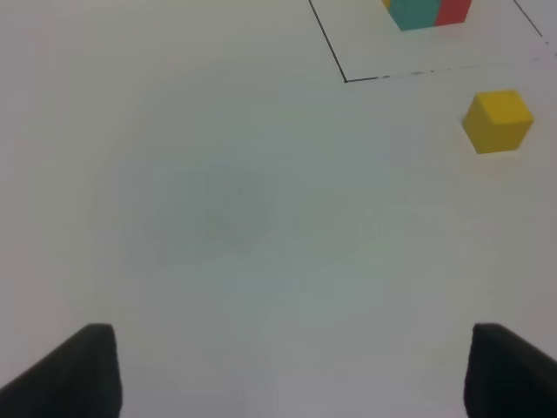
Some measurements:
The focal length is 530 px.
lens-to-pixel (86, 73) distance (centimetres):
52.8
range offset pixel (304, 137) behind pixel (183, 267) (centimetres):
8.6
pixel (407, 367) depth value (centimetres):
36.8
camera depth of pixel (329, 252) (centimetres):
41.9
